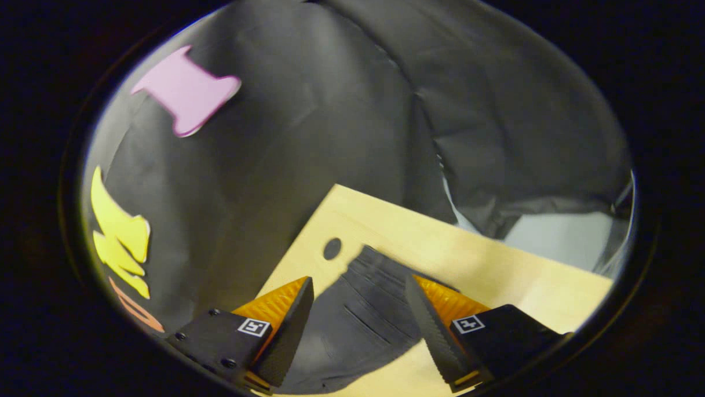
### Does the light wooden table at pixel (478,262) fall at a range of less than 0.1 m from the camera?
No

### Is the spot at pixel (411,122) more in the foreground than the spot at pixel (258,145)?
No

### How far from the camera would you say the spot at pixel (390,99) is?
Roughly 0.475 m from the viewpoint.

